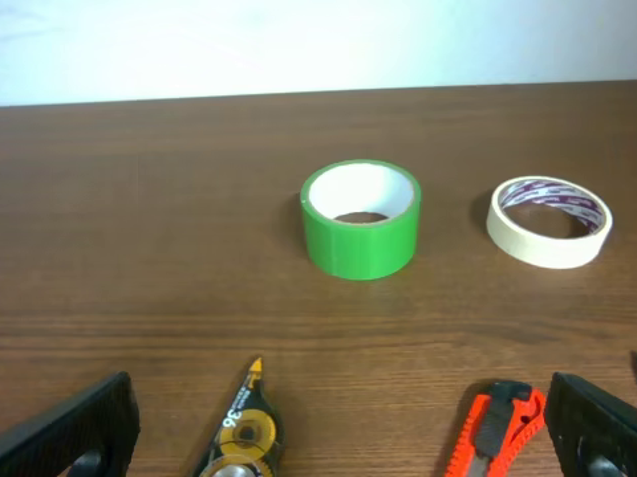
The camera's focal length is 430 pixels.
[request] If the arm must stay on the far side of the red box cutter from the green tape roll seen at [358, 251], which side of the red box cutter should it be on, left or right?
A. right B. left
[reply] A
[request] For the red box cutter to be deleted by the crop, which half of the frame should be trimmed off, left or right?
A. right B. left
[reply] A
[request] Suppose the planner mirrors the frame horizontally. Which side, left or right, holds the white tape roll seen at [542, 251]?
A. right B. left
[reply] B
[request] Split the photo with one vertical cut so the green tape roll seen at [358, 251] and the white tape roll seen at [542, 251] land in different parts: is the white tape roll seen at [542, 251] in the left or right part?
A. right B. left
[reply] A
